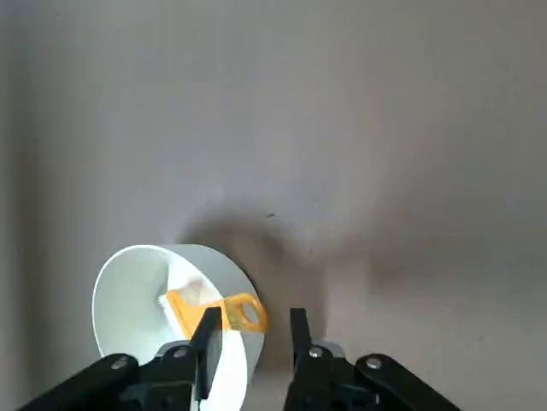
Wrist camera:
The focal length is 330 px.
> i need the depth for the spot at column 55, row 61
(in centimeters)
26.9 cm
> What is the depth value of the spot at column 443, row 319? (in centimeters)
17.2 cm
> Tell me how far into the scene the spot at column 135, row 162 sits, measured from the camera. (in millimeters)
247 mm
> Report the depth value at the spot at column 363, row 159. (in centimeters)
17.7 cm
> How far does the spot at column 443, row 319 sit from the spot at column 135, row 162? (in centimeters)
22.7 cm
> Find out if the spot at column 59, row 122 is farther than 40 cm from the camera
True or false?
False
